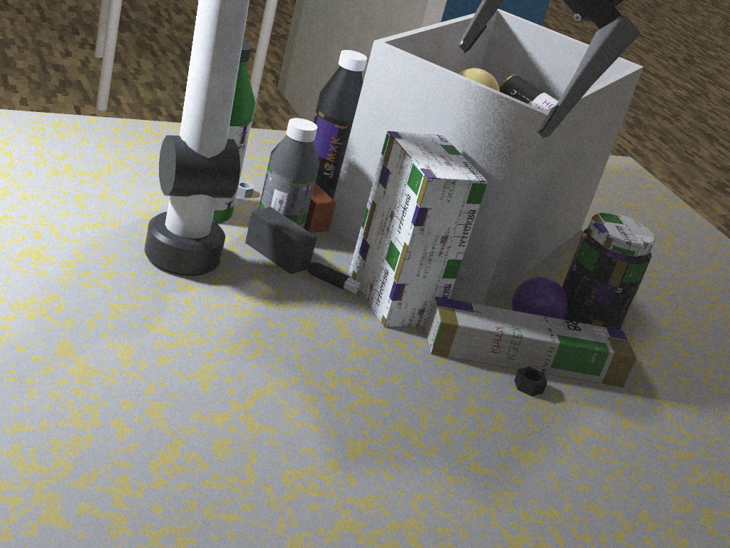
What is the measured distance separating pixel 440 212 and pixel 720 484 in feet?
1.147

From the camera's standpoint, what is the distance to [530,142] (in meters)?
1.069

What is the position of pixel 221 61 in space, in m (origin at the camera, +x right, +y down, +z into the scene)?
(-0.128, -0.190, 0.985)

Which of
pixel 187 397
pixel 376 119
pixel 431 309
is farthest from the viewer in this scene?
pixel 376 119

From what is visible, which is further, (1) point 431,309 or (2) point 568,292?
(2) point 568,292

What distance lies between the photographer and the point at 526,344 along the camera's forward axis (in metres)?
1.052

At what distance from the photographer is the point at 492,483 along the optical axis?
90.2 cm

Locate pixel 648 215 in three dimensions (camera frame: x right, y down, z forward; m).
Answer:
(0.384, -0.079, 1.492)

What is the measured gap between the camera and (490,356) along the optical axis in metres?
1.056

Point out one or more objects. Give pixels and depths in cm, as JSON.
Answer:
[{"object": "bottle", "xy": [292, 172], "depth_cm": 113.1}, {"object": "box", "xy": [529, 342], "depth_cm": 105.1}]

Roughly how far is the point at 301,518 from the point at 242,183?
53.1 cm

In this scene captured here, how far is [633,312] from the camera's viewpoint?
4.042ft

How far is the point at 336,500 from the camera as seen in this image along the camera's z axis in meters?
0.838

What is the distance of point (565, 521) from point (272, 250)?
0.417m

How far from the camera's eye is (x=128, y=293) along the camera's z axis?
1.015m

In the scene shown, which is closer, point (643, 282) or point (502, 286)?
point (502, 286)

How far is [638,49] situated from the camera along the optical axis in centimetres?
475.6

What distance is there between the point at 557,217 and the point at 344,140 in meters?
0.260
